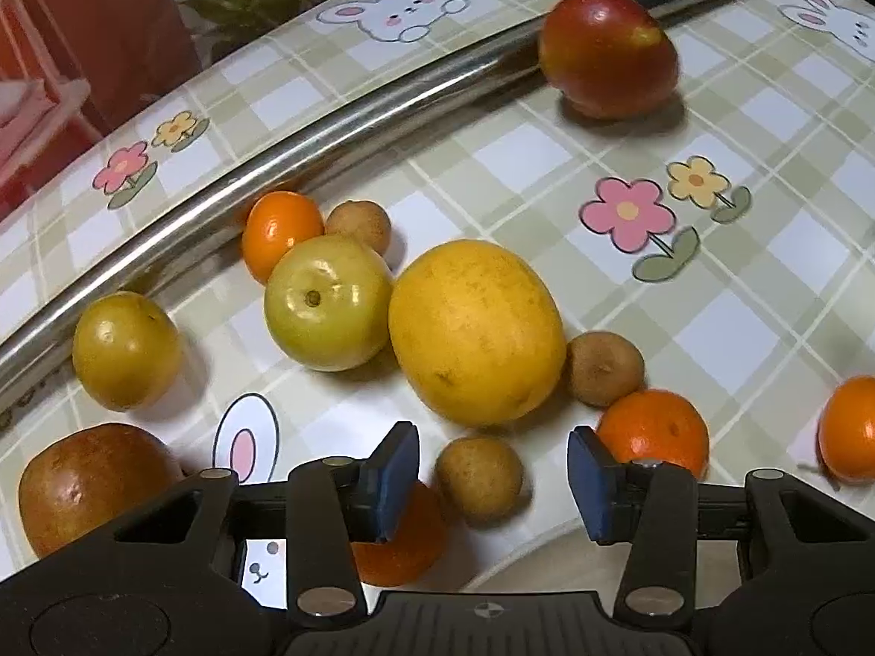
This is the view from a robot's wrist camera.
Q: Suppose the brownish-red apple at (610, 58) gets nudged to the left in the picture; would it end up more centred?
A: yes
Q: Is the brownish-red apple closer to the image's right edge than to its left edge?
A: yes
